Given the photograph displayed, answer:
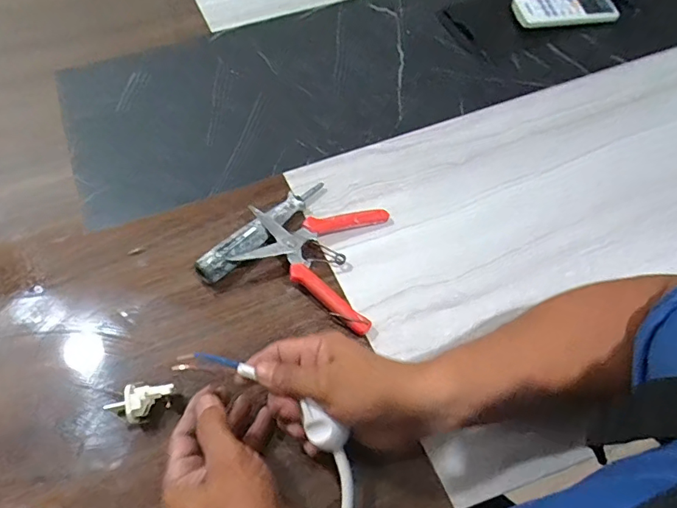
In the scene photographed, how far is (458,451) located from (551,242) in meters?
0.24

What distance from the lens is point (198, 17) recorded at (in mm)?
711

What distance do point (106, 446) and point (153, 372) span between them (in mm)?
69

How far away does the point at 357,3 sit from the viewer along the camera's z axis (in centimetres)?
74.1

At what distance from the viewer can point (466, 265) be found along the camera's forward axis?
1.618ft

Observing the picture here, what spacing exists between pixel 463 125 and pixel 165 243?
1.261 feet

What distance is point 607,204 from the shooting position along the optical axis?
53.5cm

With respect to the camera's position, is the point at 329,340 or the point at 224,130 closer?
the point at 329,340

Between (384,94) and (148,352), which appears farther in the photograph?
(384,94)

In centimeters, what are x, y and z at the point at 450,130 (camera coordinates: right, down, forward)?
(13.8, -15.2, 59.6)

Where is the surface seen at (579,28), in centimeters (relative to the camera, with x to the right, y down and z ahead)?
(34.4, -32.1, 70.0)

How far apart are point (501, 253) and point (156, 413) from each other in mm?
368

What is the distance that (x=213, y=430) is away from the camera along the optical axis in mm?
319

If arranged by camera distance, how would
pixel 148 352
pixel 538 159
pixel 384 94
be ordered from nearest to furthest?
1. pixel 148 352
2. pixel 538 159
3. pixel 384 94

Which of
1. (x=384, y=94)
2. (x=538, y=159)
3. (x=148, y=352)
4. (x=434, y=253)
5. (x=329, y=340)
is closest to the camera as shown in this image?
(x=329, y=340)

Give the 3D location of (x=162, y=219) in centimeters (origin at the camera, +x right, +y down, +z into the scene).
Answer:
(-19.5, -3.8, 51.5)

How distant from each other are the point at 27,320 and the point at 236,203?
0.24 m

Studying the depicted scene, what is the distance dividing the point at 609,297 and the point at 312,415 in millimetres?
252

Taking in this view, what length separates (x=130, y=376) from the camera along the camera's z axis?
0.42 m

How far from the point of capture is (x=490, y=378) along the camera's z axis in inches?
13.92

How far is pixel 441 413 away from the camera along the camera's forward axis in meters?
0.34

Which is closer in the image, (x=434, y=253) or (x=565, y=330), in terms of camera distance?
(x=565, y=330)

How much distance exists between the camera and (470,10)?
703mm
